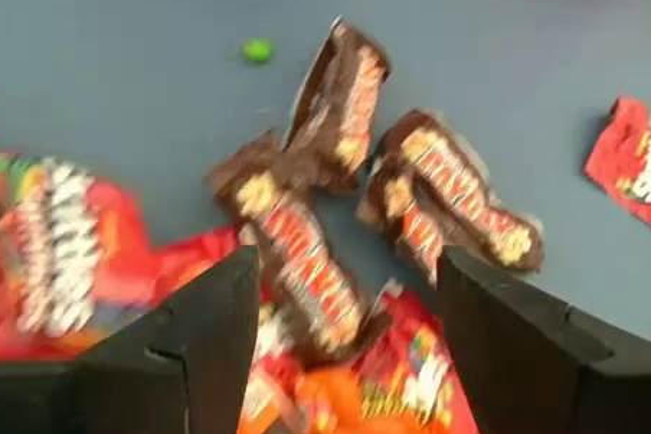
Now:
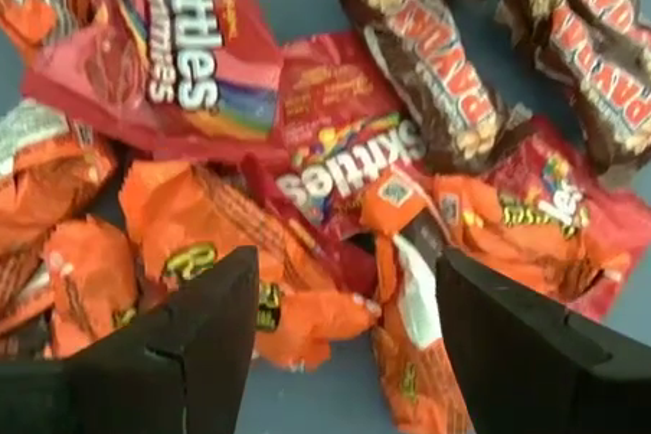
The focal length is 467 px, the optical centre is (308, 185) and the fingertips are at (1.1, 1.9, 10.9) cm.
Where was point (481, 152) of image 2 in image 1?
[344, 343]
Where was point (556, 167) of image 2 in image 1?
[423, 341]
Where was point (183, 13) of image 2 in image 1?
[62, 239]
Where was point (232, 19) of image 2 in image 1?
[112, 236]
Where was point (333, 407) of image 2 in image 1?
out of view
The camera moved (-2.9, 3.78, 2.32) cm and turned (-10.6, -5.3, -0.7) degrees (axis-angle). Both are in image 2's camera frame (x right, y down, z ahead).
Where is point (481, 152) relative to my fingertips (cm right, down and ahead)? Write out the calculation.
Same point in image 1: (344, 343)
Lens distortion: small
Corrected for the turn = (344, 343) rotated by (10.6, 5.3, 0.7) degrees = (384, 253)
Shift in y = 253 - 152 = 101 px
Pixels from centre = 253 - 185 = 68 px
Depth = (focal length * move down - pixels from centre * move ahead) / shift = (467 * 3.78 - 68 * 2.32) / 101 = (1765.26 - 157.76) / 101 = 1607.5 / 101 = 15.9 cm
Right of the camera = (x - centre x) * depth / focal length = (481 - 308) * 15.9 / 467 = 5.9 cm
Down from the camera = (y - centre y) * depth / focal length = (152 - 185) * 15.9 / 467 = -1.1 cm
Offset = (right, down, depth) - fingertips = (5.9, -1.1, 15.9) - (1.1, 1.9, 10.9) = (4.8, -3.0, 5.0) cm
Between the fingers? no
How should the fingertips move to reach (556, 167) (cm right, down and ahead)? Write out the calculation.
Same point in image 1: (423, 341)
Lens distortion: small
Corrected for the turn = (423, 341) rotated by (10.6, 5.3, 0.7) degrees = (463, 254)
Shift in x = 463 - 556 = -93 px
Pixels from centre = 463 - 308 = 155 px
Depth = (focal length * move right - pixels from centre * move ahead) / shift = (467 * (-2.9) - 155 * 2.32) / (-93) = (-1354.3 - 359.6) / (-93) = -1713.9 / (-93) = 18.4 cm
Right of the camera = (x - centre x) * depth / focal length = (556 - 308) * 18.4 / 467 = 9.8 cm
Down from the camera = (y - centre y) * depth / focal length = (167 - 185) * 18.4 / 467 = -0.7 cm
Offset = (right, down, depth) - fingertips = (9.8, -0.7, 18.4) - (1.1, 1.9, 10.9) = (8.7, -2.6, 7.5) cm
Between the fingers? no
